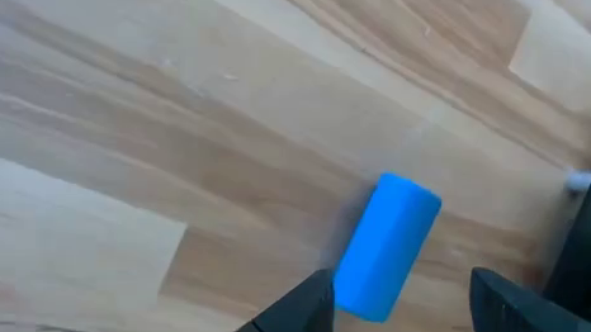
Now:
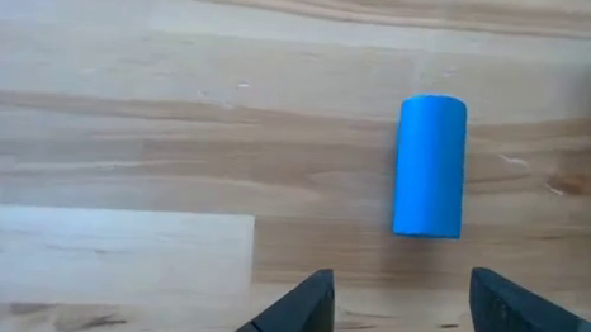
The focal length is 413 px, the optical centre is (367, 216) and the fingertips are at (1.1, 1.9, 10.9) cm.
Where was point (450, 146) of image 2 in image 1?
[413, 240]
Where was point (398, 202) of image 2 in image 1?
[342, 266]
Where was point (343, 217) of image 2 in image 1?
[280, 255]
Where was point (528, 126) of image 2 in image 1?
[478, 224]
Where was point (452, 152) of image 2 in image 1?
[412, 246]
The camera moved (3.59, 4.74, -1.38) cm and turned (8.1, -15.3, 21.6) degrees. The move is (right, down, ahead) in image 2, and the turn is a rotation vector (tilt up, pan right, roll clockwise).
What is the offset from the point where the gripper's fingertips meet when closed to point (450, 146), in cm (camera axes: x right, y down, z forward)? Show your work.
In image 1: (413, 240)
Lens distortion: small
With the camera's turn undone = (413, 240) rotated by (-8.1, 15.3, -21.6) degrees = (548, 260)
Parallax in y = 260 - 146 = 114 px
Pixels from centre = 260 - 216 = 44 px
Depth = (focal length * move down - pixels from centre * move ahead) / parallax = (413 * 4.74 - 44 * (-1.38)) / 114 = (1957.62 - (-60.72)) / 114 = 2018.34 / 114 = 17.7 cm
Right of the camera = (x - centre x) * depth / focal length = (450 - 367) * 17.7 / 413 = 3.6 cm
Down from the camera = (y - centre y) * depth / focal length = (146 - 216) * 17.7 / 413 = -3.0 cm
Offset = (right, down, depth) - fingertips = (3.6, -3.0, 17.7) - (1.1, 1.9, 10.9) = (2.5, -4.9, 6.8) cm
Would closing now pinch that exact spot? no
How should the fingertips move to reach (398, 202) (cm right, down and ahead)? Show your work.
In image 1: (342, 266)
Lens distortion: small
With the camera's turn undone = (342, 266) rotated by (-8.1, 15.3, -21.6) degrees = (485, 312)
Parallax in y = 312 - 202 = 110 px
Pixels from centre = 312 - 216 = 96 px
Depth = (focal length * move down - pixels from centre * move ahead) / parallax = (413 * 4.74 - 96 * (-1.38)) / 110 = (1957.62 - (-132.48)) / 110 = 2090.1 / 110 = 19.0 cm
Right of the camera = (x - centre x) * depth / focal length = (398 - 367) * 19.0 / 413 = 1.4 cm
Down from the camera = (y - centre y) * depth / focal length = (202 - 216) * 19.0 / 413 = -0.6 cm
Offset = (right, down, depth) - fingertips = (1.4, -0.6, 19.0) - (1.1, 1.9, 10.9) = (0.3, -2.5, 8.1) cm
Would closing now pinch that exact spot? no
